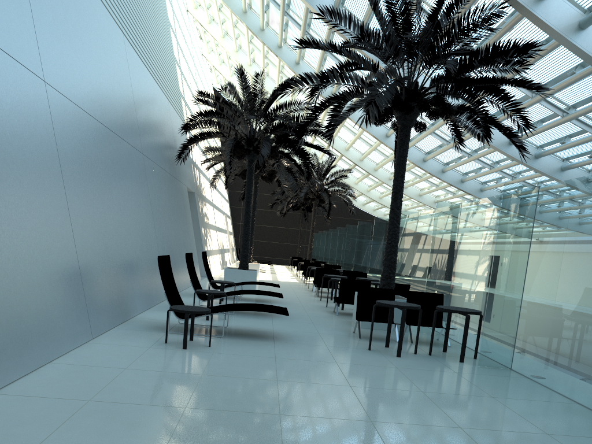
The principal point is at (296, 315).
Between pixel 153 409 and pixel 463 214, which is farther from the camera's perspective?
pixel 463 214

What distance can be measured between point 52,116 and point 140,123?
5.40 meters

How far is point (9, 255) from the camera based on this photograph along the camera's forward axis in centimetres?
485

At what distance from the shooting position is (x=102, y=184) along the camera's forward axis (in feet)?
26.3

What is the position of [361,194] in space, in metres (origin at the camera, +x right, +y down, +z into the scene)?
(4.66, -8.68, 36.09)

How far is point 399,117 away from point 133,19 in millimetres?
7097

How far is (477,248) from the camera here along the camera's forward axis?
8955 mm

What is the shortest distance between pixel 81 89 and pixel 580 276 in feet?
24.3

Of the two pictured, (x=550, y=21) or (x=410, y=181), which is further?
(x=410, y=181)

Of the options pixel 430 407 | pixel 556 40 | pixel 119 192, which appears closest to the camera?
pixel 430 407

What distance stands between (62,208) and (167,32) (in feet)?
47.5

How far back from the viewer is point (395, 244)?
34.1 ft

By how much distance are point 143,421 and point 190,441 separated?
54 centimetres

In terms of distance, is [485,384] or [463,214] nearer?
[485,384]

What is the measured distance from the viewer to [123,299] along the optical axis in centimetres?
834

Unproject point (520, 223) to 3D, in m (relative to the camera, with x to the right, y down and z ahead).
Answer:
(3.17, -1.31, 7.13)

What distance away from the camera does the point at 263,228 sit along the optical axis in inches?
1581

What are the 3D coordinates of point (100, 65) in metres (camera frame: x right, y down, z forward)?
(-3.42, -4.40, 8.84)

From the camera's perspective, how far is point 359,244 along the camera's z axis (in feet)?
60.3

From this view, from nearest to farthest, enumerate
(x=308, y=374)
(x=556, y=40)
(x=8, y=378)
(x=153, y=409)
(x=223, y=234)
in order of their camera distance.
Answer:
(x=153, y=409) < (x=8, y=378) < (x=308, y=374) < (x=556, y=40) < (x=223, y=234)

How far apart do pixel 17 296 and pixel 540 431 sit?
16.9 ft

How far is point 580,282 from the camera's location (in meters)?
5.97

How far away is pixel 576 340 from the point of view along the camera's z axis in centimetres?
596
